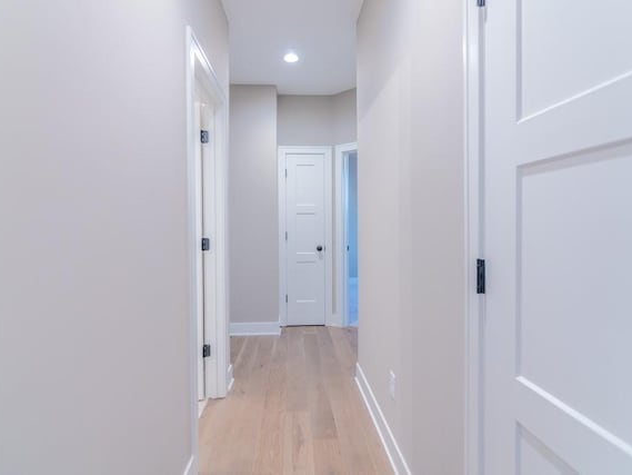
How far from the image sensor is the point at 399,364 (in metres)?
1.81

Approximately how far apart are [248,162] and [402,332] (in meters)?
3.05

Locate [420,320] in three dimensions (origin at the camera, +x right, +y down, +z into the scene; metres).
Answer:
(0.42, 0.34, 1.53)

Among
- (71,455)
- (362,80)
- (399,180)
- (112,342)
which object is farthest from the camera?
(362,80)

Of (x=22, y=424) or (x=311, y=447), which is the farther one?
(x=311, y=447)

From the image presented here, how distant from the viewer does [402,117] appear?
69.6 inches

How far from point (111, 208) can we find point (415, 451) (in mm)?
1476

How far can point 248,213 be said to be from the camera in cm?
429

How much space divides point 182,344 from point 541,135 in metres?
1.55

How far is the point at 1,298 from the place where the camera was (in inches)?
24.7

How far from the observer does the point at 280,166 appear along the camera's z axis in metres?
4.65

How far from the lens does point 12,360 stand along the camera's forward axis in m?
0.65

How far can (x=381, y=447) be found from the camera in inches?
80.6

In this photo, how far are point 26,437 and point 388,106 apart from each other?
1.96m

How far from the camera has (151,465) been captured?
129 cm

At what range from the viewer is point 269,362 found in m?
3.42

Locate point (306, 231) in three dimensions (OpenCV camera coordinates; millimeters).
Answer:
(-131, -69, 4690)

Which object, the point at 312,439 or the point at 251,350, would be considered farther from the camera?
the point at 251,350

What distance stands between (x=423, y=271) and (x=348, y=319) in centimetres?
341

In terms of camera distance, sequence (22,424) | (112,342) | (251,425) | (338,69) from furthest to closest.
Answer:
(338,69)
(251,425)
(112,342)
(22,424)

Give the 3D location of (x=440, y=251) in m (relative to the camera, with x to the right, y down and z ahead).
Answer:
(0.43, 0.05, 1.32)

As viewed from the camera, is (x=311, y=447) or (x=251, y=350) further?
(x=251, y=350)

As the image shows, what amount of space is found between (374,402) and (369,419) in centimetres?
13
